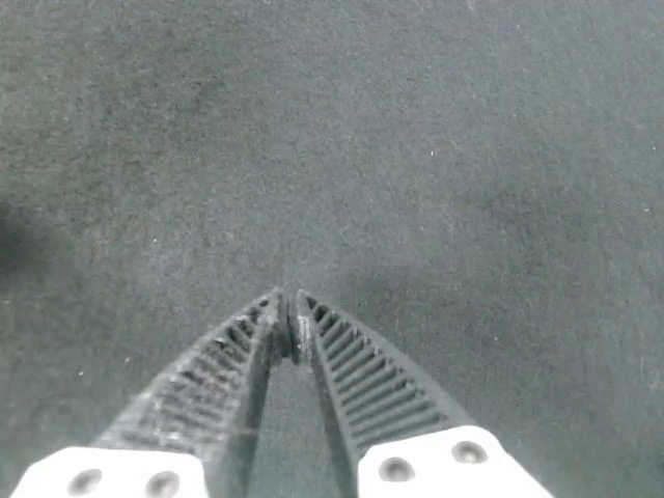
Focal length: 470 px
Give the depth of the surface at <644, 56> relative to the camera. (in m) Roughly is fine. About 0.24 metres from the camera.
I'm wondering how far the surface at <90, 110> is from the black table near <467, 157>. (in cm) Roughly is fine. Estimated: 16 centimetres.
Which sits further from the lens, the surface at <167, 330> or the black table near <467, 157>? Probably the black table near <467, 157>.
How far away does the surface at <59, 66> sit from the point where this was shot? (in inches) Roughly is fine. 8 inches from the camera.
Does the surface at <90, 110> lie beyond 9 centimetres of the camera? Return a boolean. True
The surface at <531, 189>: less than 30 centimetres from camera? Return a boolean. True
